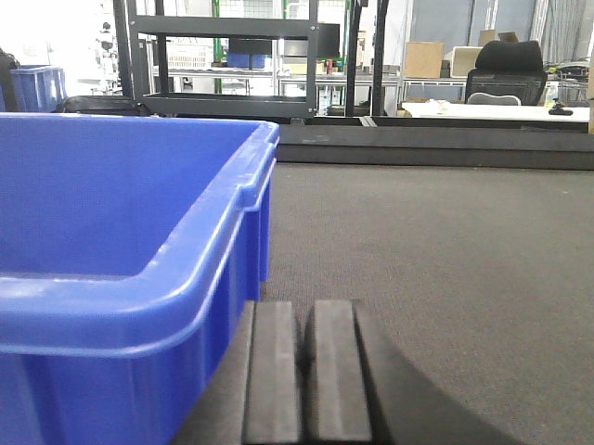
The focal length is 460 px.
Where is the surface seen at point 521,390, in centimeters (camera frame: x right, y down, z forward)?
(16.0, 13.1, 33.0)

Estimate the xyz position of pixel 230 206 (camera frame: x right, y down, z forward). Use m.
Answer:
(-0.030, -0.001, 0.210)

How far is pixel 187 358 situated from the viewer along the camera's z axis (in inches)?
5.74

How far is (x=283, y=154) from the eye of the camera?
994 millimetres

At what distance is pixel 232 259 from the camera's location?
213 millimetres

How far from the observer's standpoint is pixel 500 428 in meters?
0.311

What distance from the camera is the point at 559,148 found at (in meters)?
0.990

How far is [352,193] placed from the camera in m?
0.797

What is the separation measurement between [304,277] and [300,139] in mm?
552

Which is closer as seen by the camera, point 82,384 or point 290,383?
point 290,383

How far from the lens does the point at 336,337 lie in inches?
3.74

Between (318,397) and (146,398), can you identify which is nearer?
(318,397)

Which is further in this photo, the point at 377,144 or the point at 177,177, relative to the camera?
the point at 377,144

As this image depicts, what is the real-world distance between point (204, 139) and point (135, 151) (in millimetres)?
69

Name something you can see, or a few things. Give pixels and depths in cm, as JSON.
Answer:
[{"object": "conveyor", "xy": [446, 250], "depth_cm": 57.4}]

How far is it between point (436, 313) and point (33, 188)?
0.410m

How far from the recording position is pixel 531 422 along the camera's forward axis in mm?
300

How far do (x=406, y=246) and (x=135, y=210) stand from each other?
0.331 metres
